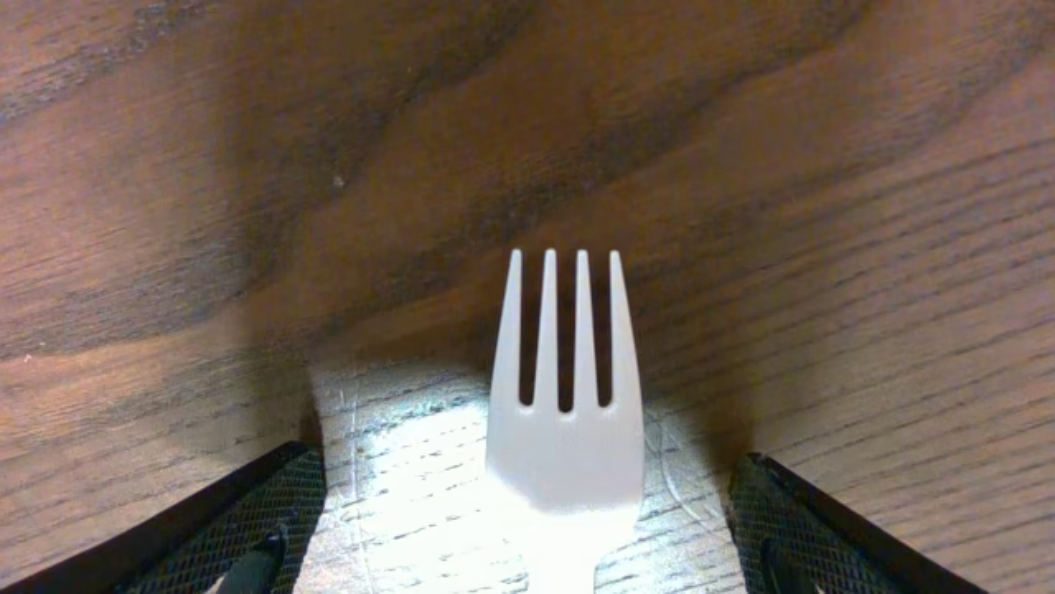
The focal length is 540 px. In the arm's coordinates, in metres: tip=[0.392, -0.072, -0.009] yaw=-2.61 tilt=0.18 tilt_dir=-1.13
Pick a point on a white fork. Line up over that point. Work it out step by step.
White fork: pixel (566, 456)
Going straight down, the gripper lands at: (521, 491)
Error right in the image ≈ 0.008 m
Error up in the image ≈ 0.012 m
Image right, in the arm's axes = (cos(yaw), sin(yaw)) = (cos(-2.61), sin(-2.61)) = (-0.862, -0.507)
Image up, in the arm's axes = (-sin(yaw), cos(yaw)) = (0.507, -0.862)
Move = error right × image right + error up × image up = 0.008 × (-0.862, -0.507) + 0.012 × (0.507, -0.862) = (-0.001, -0.014) m
New position = tip + move = (0.392, -0.072) + (-0.001, -0.014) = (0.391, -0.086) m
Length of the move = √((-0.001)² + (-0.014)²) = 0.014 m
Lined up already (within 0.02 m)? 0.014 < 0.02, so yes
